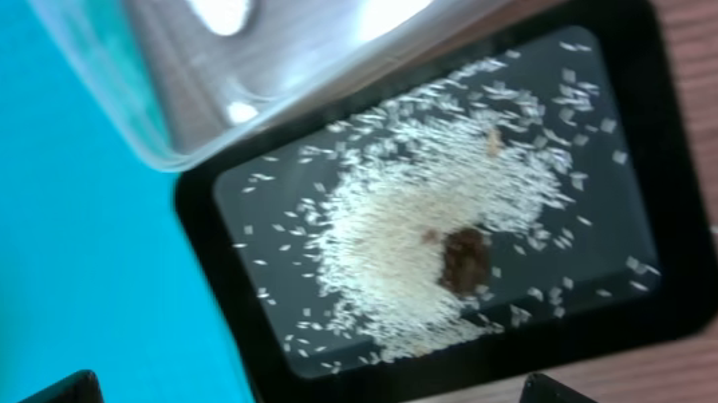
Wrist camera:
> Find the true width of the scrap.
~2.7 centimetres
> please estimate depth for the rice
~28.2 centimetres
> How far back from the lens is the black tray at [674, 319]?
~24.2 centimetres
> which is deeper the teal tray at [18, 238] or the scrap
The teal tray
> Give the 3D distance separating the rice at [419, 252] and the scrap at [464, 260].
~3.1 centimetres
